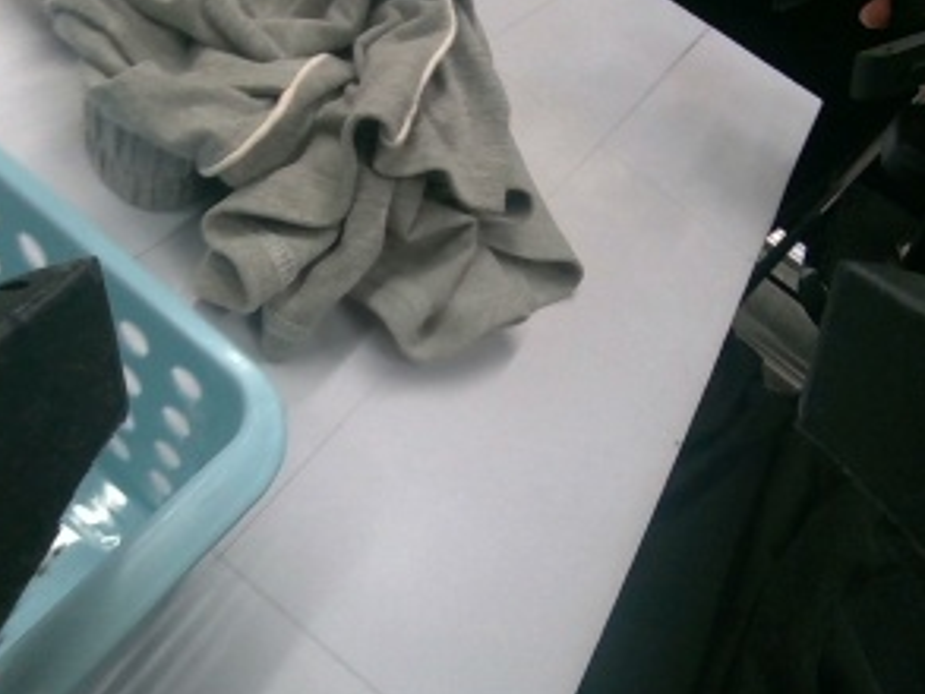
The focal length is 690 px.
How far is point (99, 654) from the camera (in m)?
0.10
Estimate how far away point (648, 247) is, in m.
0.35
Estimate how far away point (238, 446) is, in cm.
12.3
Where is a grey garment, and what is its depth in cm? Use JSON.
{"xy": [295, 83], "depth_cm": 22.2}
